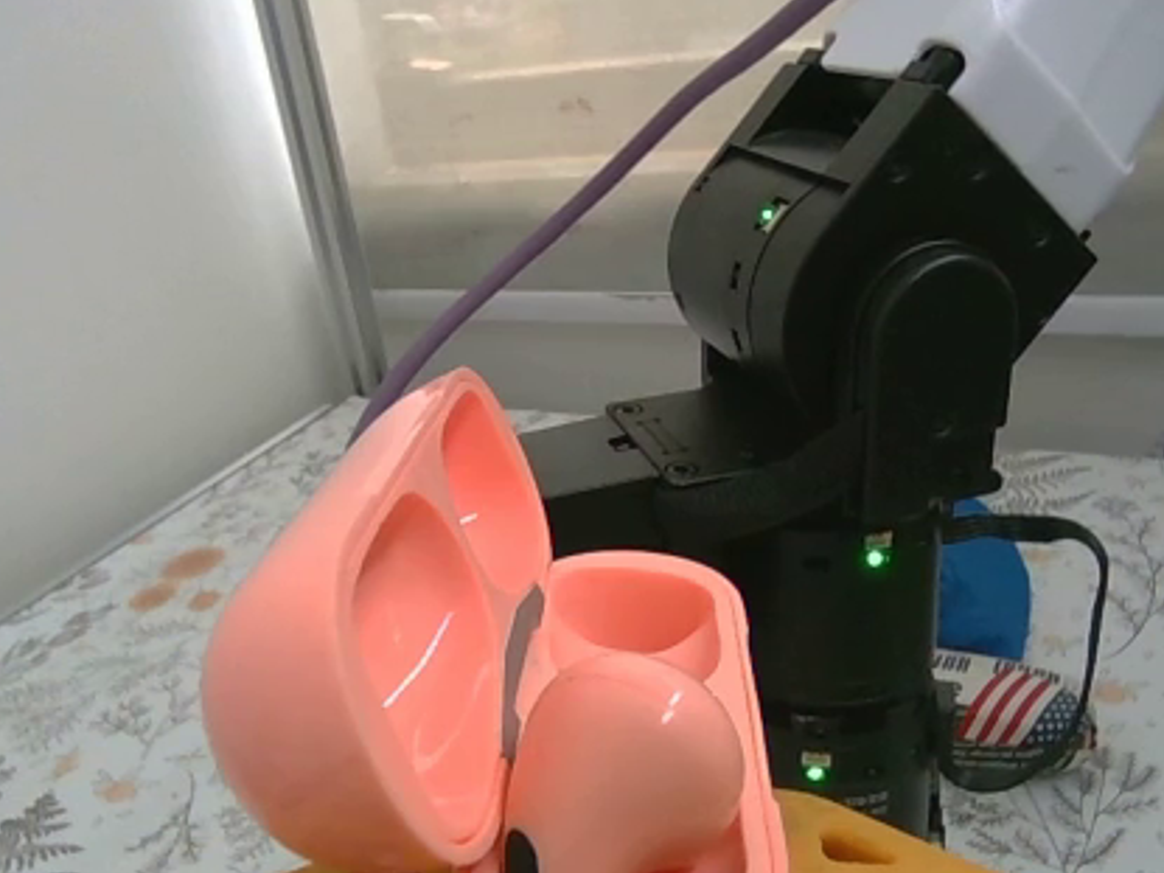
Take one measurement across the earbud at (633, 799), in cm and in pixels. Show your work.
True span ~ 1.5 cm
Opposite edges: (511, 770), (729, 822)
Span in pixels = sqrt((729 - 511)**2 + (822 - 770)**2) = 224 px
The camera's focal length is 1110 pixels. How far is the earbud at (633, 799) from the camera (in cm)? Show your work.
Depth = focal length * true span / span in pixels = 1110 * 1.5 / 224 = 7.4 cm
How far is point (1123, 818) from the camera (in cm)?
42.2
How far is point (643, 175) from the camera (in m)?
0.872
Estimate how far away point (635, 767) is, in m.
0.070
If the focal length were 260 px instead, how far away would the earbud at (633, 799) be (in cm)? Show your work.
Depth = focal length * true span / span in pixels = 260 * 1.5 / 224 = 1.7 cm
